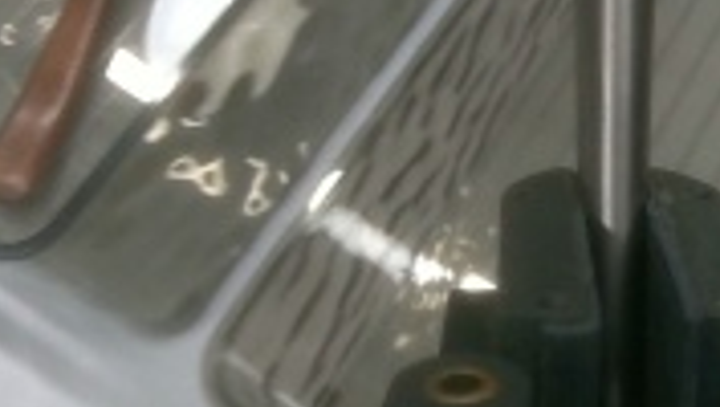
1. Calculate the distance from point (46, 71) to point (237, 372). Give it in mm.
138 millimeters
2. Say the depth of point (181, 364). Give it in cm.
23.9 centimeters
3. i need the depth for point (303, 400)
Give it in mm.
179 millimeters
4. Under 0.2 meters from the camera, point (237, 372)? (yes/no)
yes
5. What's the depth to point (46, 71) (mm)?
262 millimeters
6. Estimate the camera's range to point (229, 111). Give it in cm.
20.0 centimeters
